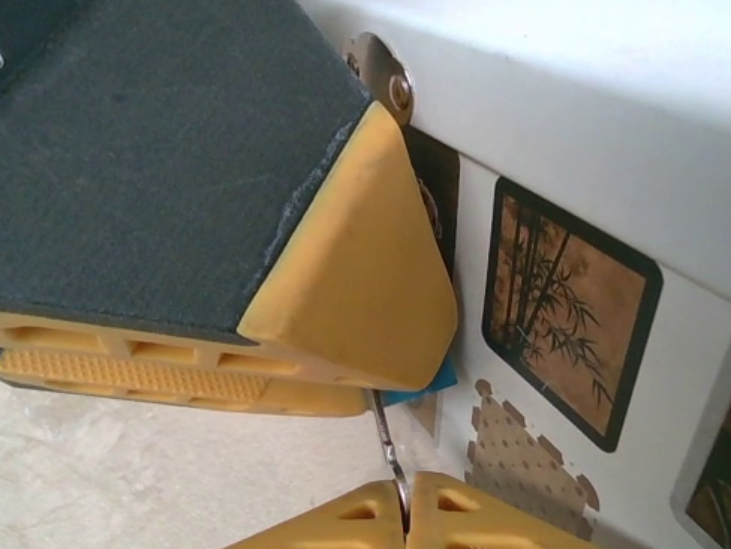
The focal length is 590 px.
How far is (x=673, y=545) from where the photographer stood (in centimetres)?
6.8

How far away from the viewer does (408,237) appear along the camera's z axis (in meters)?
0.080

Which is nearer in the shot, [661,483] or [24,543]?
[661,483]

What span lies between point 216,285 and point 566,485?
5.9cm

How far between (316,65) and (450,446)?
7.9 cm

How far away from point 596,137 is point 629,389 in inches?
1.14

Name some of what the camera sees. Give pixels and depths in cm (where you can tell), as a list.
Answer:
- metal fitting (382,77): 9.4 cm
- key (388,438)
- blue padlock (435,380)

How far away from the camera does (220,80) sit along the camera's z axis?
69 mm

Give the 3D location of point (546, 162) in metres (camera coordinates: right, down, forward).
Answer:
(0.021, -0.013, 0.067)

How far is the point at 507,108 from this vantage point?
0.228 ft

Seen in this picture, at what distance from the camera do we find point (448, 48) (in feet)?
0.250

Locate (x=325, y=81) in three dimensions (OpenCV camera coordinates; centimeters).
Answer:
(-0.5, -2.4, 7.5)

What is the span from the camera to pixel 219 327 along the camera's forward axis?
61 millimetres

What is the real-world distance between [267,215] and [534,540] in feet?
0.164

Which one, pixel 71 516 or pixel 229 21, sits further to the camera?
pixel 71 516

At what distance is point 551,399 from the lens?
3.22 inches

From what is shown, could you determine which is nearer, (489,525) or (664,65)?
(664,65)

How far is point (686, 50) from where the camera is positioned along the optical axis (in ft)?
0.176
